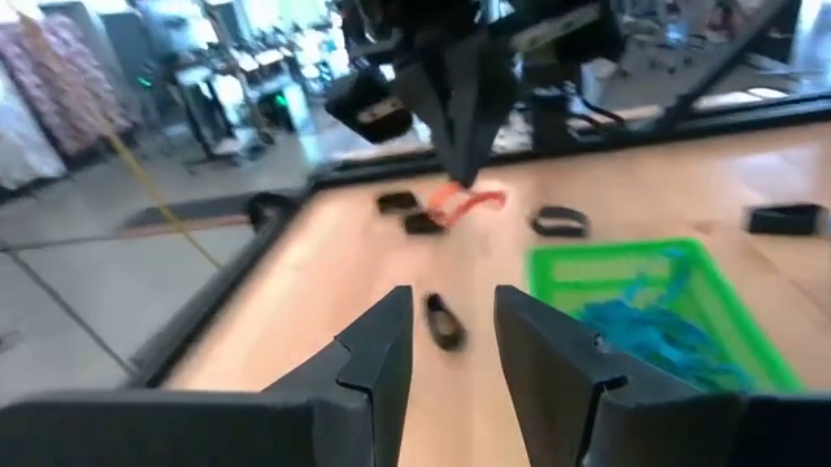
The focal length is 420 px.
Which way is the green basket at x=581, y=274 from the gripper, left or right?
Right.
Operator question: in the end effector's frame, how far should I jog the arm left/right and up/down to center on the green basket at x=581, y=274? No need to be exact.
Move the gripper 0.11 metres right and 0.07 metres down.
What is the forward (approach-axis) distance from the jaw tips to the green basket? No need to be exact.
Something like 0.18 metres.
